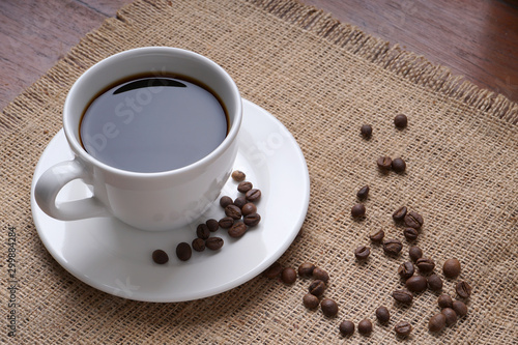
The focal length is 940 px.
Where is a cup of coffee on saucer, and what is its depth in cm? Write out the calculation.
Location: (146, 140)
Edges: (49, 214), (227, 74)
Size in pixels = √((227 - 49)² + (214 - 74)²) = 226 px
Physical size ≈ 11.8 cm
Distance = focal length · physical size / size in pixels = 940 · 11.8 / 226 = 49.1 cm
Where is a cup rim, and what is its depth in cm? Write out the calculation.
Location: (160, 173)
Edges: (62, 119), (240, 105)
Size in pixels = √((240 - 62)² + (119 - 105)²) = 179 px
Physical size ≈ 8.9 cm
Distance = focal length · physical size / size in pixels = 940 · 8.9 / 179 = 46.7 cm
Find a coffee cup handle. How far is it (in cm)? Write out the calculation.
Location: (56, 185)
Edges: (42, 173), (93, 217)
Size in pixels = √((93 - 42)² + (217 - 173)²) = 67 px
Physical size ≈ 3.3 cm
Distance = focal length · physical size / size in pixels = 940 · 3.3 / 67 = 46.3 cm
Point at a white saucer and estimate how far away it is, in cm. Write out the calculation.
Location: (205, 269)
Edges: (58, 261), (309, 189)
Size in pixels = √((309 - 58)² + (261 - 189)²) = 261 px
Physical size ≈ 13.9 cm
Distance = focal length · physical size / size in pixels = 940 · 13.9 / 261 = 50.1 cm
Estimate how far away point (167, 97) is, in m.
0.508
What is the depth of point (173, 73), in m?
0.517
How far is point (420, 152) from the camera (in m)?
0.575
